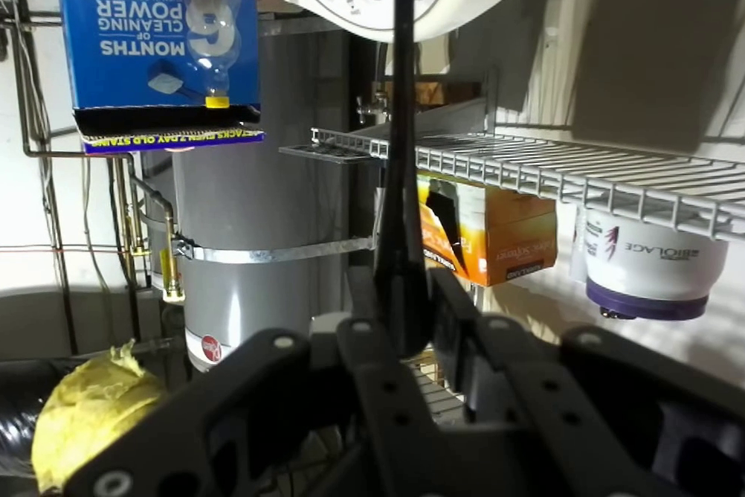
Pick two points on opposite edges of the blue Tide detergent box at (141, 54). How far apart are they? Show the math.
True span ≈ 29.0 cm
Opposite edges: (69, 58), (257, 50)
Span in the image = √((257 − 69)² + (58 − 50)²) = 188 px
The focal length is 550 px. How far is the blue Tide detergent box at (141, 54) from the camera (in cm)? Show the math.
Depth = focal length × true span / span in the image = 550 × 29.0 / 188 = 84.8 cm
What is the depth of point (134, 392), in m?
1.80
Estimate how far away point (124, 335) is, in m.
2.50
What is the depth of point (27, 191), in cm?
226.4
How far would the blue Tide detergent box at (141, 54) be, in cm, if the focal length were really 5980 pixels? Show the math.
Depth = focal length × true span / span in the image = 5980 × 29.0 / 188 = 922.4 cm
